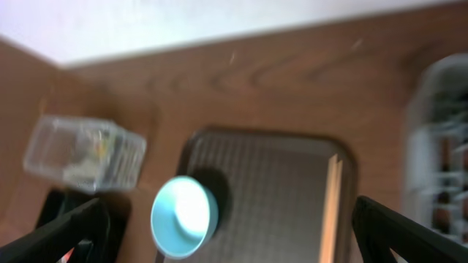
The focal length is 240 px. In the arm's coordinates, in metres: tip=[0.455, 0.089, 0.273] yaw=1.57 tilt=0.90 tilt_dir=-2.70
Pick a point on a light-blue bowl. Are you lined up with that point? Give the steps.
Light-blue bowl: pixel (184, 211)
Going straight down, the gripper lands at: (329, 219)
Gap right in the image ≈ -0.248 m
Gap up in the image ≈ 0.013 m
Image right, in the arm's axes = (cos(yaw), sin(yaw)) = (cos(1.57), sin(1.57)) = (0.001, 1.000)
Image up, in the arm's axes = (-sin(yaw), cos(yaw)) = (-1.000, 0.001)
Move = gap right · image right + gap up · image up = -0.248 · (0.001, 1.000) + 0.013 · (-1.000, 0.001) = (-0.013, -0.248) m
Target = tip + move = (0.455, 0.089) + (-0.013, -0.248) = (0.442, -0.159) m
Length of the move = √((-0.013)² + (-0.248)²) = 0.248 m
Lined up (within 0.02 m)? 0.248 ≥ 0.02, so no
